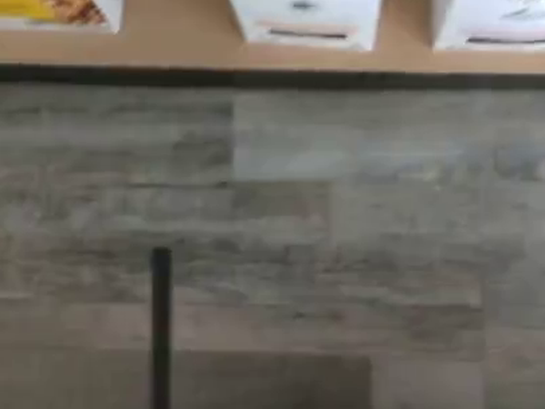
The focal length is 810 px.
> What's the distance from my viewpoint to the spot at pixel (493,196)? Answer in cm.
80.0
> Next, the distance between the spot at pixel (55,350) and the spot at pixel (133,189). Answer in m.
0.178
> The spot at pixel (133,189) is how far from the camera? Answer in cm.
83.3
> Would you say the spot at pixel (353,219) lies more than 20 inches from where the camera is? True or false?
True.
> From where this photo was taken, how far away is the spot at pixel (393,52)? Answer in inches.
29.7
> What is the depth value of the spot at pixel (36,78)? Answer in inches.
33.3
